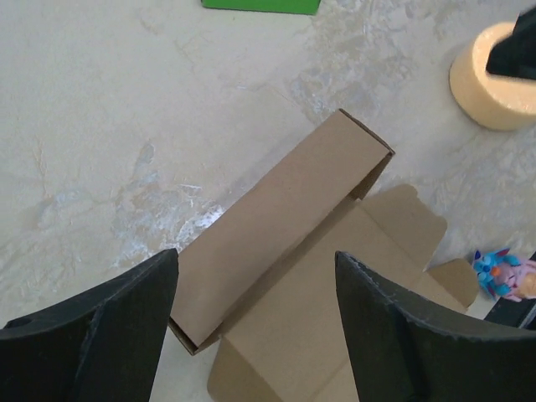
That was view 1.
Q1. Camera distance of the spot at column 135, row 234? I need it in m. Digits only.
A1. 0.288

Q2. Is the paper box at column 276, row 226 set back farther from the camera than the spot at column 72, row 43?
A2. Nope.

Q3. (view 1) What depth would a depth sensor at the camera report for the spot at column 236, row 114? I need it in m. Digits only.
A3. 0.324

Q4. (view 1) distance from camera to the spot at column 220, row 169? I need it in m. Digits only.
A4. 0.310

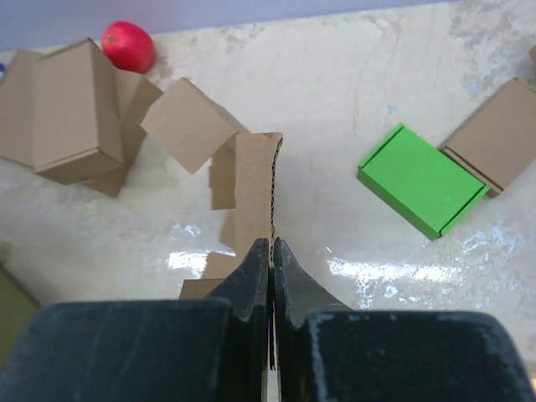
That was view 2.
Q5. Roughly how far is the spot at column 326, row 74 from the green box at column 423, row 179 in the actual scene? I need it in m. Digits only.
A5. 0.216

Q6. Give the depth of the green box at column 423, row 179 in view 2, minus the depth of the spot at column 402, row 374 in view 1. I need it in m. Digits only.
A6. 0.323

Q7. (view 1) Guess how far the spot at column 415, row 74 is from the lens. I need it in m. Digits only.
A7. 0.357

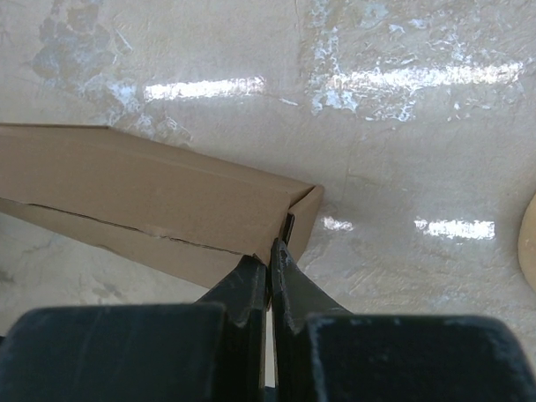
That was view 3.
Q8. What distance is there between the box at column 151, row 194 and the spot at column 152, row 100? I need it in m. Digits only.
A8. 0.131

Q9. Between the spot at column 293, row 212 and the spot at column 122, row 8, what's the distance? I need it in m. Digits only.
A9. 0.212

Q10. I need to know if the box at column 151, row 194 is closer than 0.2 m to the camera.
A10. Yep.

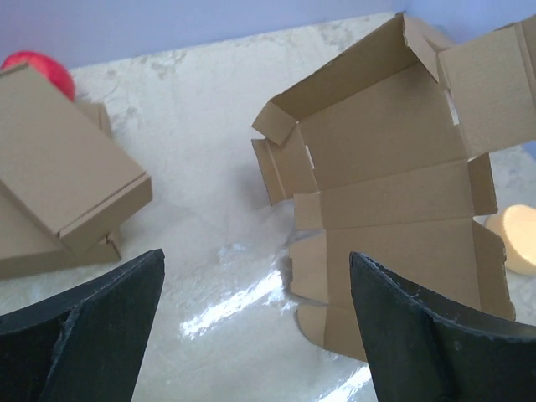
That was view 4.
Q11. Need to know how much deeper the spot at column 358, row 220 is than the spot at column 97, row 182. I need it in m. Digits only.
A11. 0.052

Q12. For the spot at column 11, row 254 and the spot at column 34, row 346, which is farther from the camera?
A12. spot at column 11, row 254

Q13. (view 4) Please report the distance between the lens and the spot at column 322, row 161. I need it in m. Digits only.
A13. 0.356

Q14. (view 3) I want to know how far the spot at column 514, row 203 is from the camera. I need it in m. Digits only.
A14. 0.206

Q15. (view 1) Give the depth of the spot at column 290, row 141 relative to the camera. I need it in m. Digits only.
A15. 0.324

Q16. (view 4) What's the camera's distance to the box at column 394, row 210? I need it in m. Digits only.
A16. 0.311

